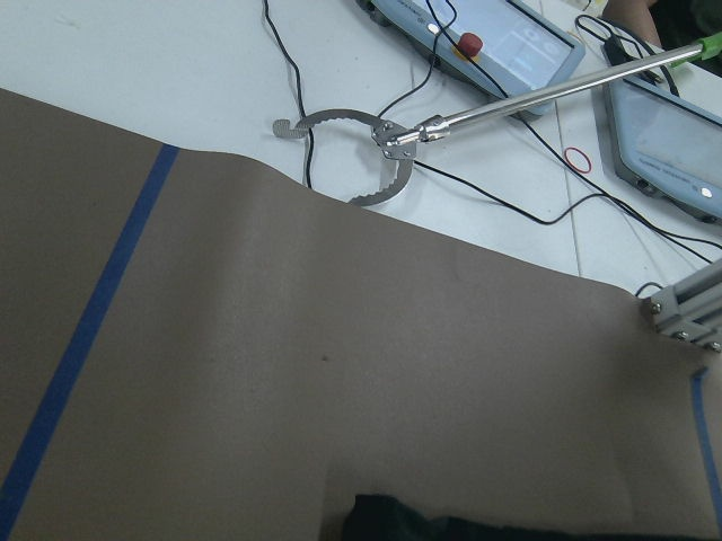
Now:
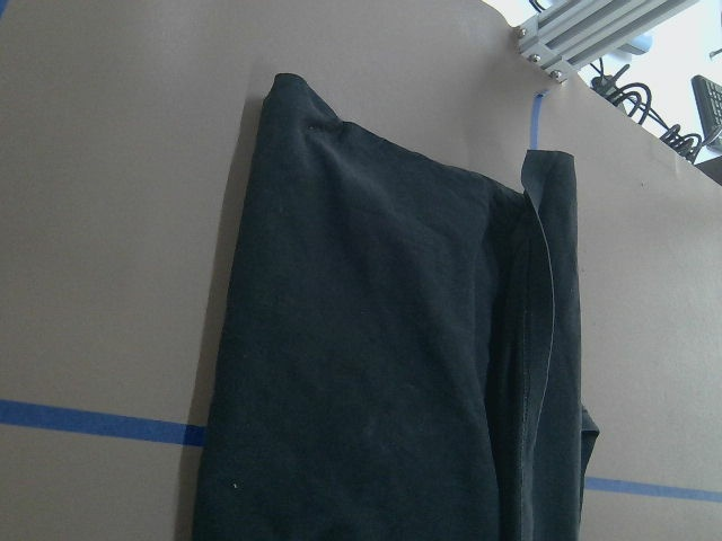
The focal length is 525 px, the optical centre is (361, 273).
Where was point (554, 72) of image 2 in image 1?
[709, 344]
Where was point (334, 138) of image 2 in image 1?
out of view
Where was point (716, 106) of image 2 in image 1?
out of view
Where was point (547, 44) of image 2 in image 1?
[695, 321]
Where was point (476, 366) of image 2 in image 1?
out of view
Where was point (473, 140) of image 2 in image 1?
[626, 476]
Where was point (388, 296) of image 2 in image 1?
out of view
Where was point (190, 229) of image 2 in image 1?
out of view
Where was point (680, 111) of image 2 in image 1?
out of view
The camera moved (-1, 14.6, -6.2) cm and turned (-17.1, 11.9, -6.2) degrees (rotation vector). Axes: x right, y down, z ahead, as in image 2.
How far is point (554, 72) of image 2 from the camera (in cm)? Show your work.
In image 1: (709, 344)
Lens distortion: small
With the camera's turn undone = (709, 344) rotated by (17.1, -11.9, 6.2) degrees = (568, 215)
Shift in y = 215 - 72 = 143 px
Pixels from centre = 215 - 273 = -58 px
Depth = (focal length * move down - pixels from centre * move ahead) / shift = (525 * 14.6 - (-58) * (-6.2)) / 143 = (7665 - 359.6) / 143 = 7305.4 / 143 = 51.1 cm
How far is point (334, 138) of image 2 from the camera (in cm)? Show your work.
In image 1: out of view, so can't triangulate
Estimated depth ≈ 35.2 cm
